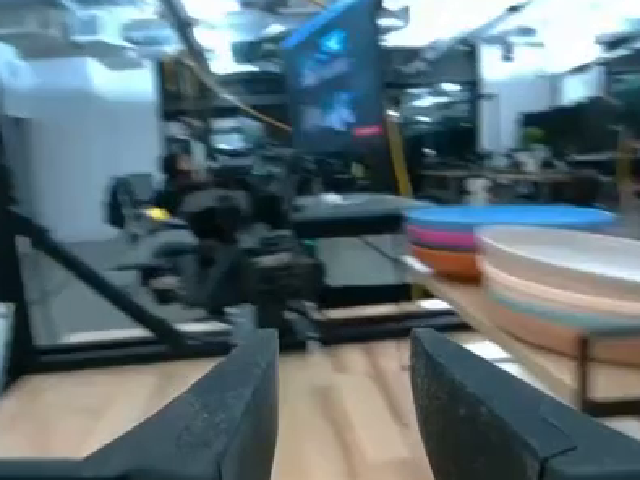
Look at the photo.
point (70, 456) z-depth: 0.502 m
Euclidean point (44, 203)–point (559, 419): 5.140 m
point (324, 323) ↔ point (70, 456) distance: 0.402 m
